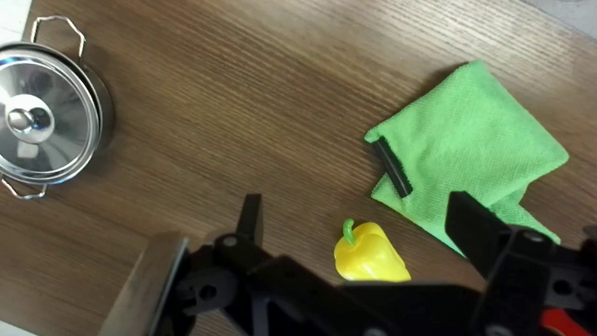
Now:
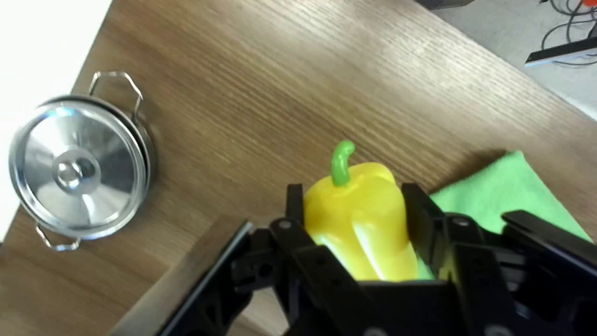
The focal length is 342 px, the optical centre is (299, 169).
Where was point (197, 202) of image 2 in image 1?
[159, 145]
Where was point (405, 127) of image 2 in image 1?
[359, 48]
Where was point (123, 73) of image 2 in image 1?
[64, 18]
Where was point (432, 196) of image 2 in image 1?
[392, 118]
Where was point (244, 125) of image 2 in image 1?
[195, 61]
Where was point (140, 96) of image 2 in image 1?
[82, 40]
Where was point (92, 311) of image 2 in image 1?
[74, 262]
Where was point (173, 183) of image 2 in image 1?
[133, 128]
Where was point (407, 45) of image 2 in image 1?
out of view
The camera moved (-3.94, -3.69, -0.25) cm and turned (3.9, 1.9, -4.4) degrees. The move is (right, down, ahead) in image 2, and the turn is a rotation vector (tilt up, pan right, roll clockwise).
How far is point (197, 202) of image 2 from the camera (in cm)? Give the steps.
Match in image 1: (159, 145)
Lens distortion: small
With the camera's turn undone = (159, 145) rotated by (-3.9, -1.9, 4.4) degrees = (148, 157)
Parallax in x = 148 − 197 = -49 px
Pixels from centre = 148 − 299 = -151 px
Depth = (focal length × move right − pixels from centre × move ahead) ÷ parallax = (342 × (-3.94) − (-151) × (-0.25)) ÷ (-49) = (-1347.48 − 37.75) ÷ (-49) = -1385.23 ÷ (-49) = 28.3 cm
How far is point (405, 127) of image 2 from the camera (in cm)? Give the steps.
Match in image 1: (359, 48)
Lens distortion: small
With the camera's turn undone = (359, 48) rotated by (-3.9, -1.9, 4.4) degrees = (354, 79)
Parallax in x = 354 − 405 = -51 px
Pixels from centre = 354 − 299 = 55 px
Depth = (focal length × move right − pixels from centre × move ahead) ÷ parallax = (342 × (-3.94) − 55 × (-0.25)) ÷ (-51) = (-1347.48 − (-13.75)) ÷ (-51) = -1333.73 ÷ (-51) = 26.2 cm
